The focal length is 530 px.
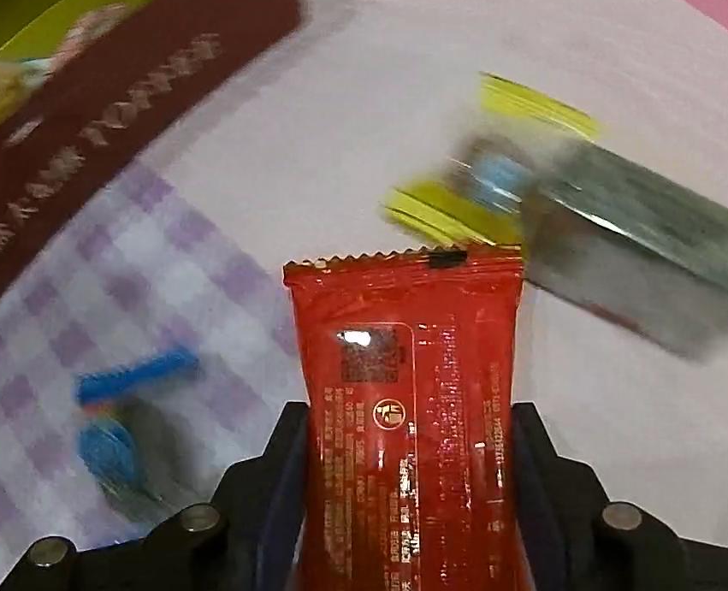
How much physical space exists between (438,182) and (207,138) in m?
0.088

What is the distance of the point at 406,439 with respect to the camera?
0.111 metres

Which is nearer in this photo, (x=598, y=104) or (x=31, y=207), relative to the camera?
(x=31, y=207)

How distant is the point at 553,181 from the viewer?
0.404 feet

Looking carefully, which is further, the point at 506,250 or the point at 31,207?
the point at 31,207

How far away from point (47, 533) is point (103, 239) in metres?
0.100

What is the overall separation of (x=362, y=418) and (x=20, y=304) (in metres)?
0.133

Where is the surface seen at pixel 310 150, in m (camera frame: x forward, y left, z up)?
(0.177, 0.019, 0.050)

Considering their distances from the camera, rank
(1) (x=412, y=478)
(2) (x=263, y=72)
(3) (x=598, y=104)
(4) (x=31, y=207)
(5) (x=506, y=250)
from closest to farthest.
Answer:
(1) (x=412, y=478), (5) (x=506, y=250), (4) (x=31, y=207), (3) (x=598, y=104), (2) (x=263, y=72)

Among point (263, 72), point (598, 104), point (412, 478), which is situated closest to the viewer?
point (412, 478)

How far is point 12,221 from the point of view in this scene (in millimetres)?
152

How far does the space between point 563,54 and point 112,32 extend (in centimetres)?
17.5

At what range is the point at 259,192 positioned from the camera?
0.171m

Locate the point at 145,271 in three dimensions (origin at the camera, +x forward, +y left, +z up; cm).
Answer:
(16.1, 7.1, 0.7)

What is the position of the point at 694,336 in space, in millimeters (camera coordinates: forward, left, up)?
(133, -96, -13)

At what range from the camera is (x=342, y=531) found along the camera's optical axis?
0.103 metres

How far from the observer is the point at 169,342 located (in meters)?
0.149

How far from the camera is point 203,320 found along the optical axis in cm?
15.2

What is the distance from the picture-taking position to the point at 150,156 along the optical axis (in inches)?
7.24

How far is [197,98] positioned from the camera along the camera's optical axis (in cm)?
19.2

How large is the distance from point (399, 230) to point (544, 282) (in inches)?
1.82

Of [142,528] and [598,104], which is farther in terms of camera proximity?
[598,104]
